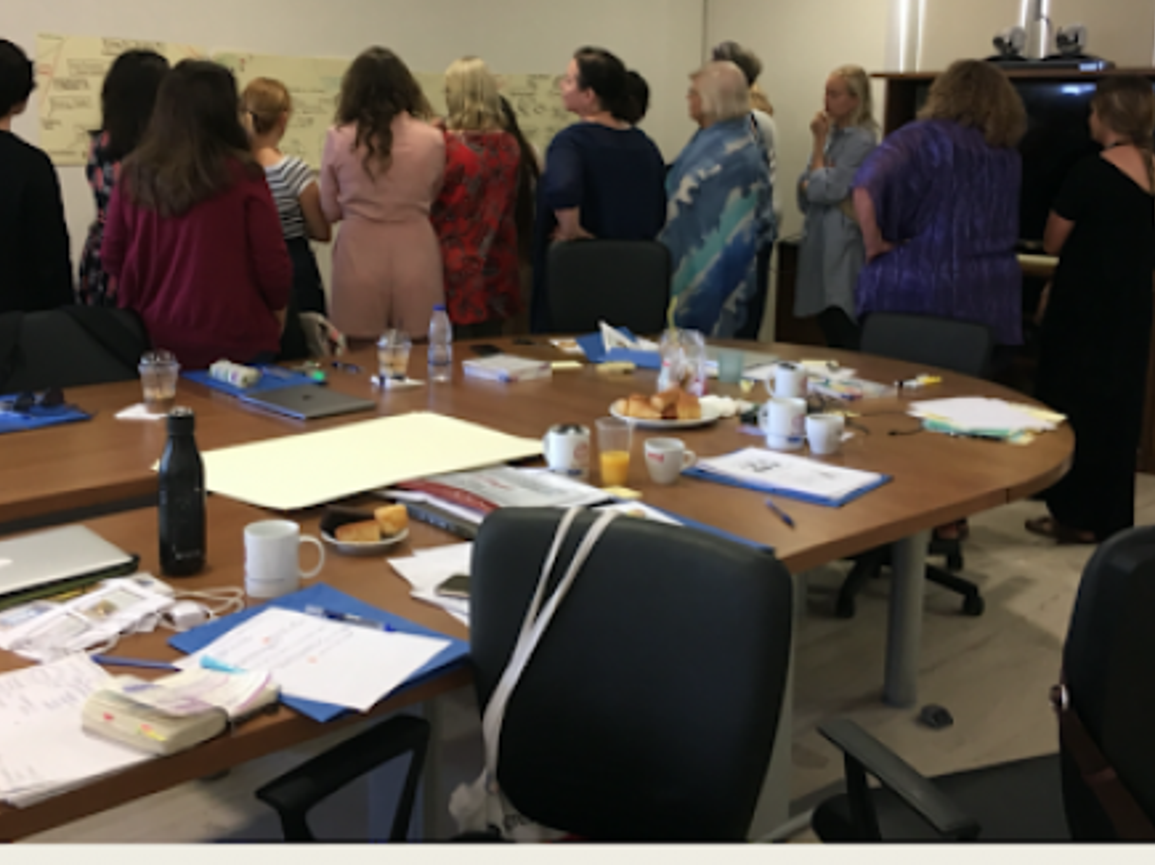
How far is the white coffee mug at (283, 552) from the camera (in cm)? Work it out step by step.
Opposite edges: (244, 558), (326, 558)
Actual size across the line of sight ≈ 11.7 cm
Size in the image = 326 - 244 = 82 px
Focal length ≈ 1210 px
Depth = focal length × actual size / size in the image = 1210 × 11.7 / 82 = 172.6 cm
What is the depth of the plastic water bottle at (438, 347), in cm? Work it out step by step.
Opposite edges: (441, 303), (439, 382)
Actual size across the line of sight ≈ 21.3 cm
Size in the image = √((441 - 439)² + (382 - 303)²) = 79 px
Depth = focal length × actual size / size in the image = 1210 × 21.3 / 79 = 326.2 cm
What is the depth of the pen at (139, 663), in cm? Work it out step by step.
Opposite edges: (91, 659), (176, 665)
Actual size across the line of sight ≈ 10.7 cm
Size in the image = √((176 - 91)² + (665 - 659)²) = 85 px
Depth = focal length × actual size / size in the image = 1210 × 10.7 / 85 = 152.3 cm
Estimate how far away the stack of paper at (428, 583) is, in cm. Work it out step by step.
Opposite edges: (387, 562), (471, 562)
Actual size across the line of sight ≈ 12.6 cm
Size in the image = 471 - 387 = 84 px
Depth = focal length × actual size / size in the image = 1210 × 12.6 / 84 = 181.5 cm
